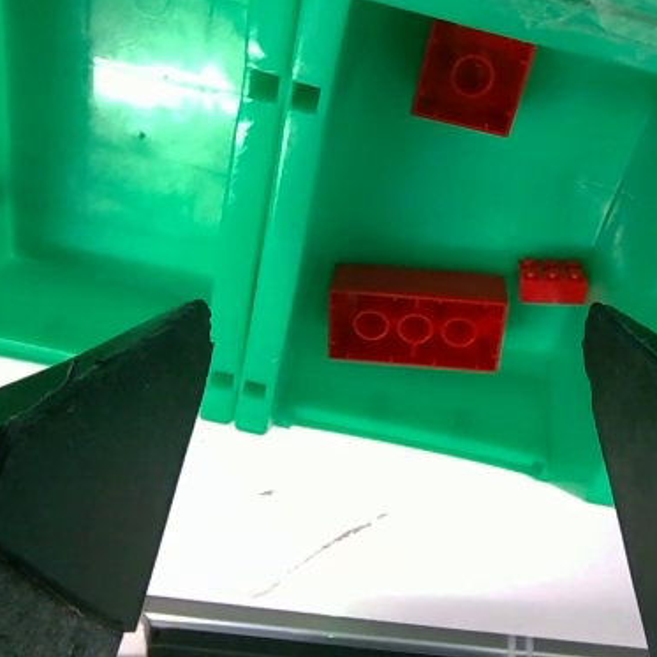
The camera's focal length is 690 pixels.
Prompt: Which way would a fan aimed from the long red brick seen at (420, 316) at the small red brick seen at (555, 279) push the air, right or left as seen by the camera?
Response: right

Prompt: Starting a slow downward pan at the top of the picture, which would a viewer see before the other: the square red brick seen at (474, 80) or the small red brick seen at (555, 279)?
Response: the square red brick

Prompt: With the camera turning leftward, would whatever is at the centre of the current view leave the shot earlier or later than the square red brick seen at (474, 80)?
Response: later

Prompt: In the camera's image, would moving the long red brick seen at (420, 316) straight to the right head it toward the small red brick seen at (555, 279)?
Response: yes

